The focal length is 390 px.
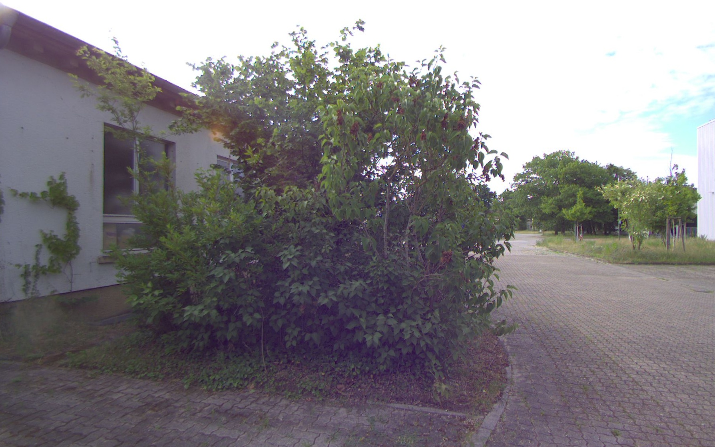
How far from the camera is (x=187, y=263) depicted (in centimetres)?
410

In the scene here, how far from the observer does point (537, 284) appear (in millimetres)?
11291

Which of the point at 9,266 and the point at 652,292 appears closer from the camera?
the point at 9,266

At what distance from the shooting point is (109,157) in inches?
378

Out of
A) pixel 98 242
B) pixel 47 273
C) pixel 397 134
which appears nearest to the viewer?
pixel 397 134

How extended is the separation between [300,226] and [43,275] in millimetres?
4405

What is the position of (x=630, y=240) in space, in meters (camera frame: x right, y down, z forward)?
(13.76, 0.79, 19.39)

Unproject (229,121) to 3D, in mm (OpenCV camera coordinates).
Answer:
(-2090, -1597, 6492)

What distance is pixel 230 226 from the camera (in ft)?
12.9

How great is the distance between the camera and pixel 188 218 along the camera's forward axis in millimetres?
4198

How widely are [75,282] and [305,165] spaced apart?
4.23 m

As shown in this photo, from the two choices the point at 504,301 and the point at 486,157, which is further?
the point at 504,301

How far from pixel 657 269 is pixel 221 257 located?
1770 centimetres

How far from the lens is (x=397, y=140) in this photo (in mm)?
3319

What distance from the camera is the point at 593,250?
2276cm

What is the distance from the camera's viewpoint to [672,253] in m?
18.4

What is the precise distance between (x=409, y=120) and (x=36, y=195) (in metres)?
5.70

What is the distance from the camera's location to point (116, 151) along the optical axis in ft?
31.2

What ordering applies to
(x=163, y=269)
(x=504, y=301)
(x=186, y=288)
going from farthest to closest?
(x=504, y=301)
(x=163, y=269)
(x=186, y=288)

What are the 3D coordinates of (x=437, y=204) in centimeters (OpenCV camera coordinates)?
(80, -18, 393)

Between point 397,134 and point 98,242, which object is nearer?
point 397,134

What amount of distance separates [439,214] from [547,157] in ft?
278

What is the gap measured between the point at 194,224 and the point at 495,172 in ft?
9.74
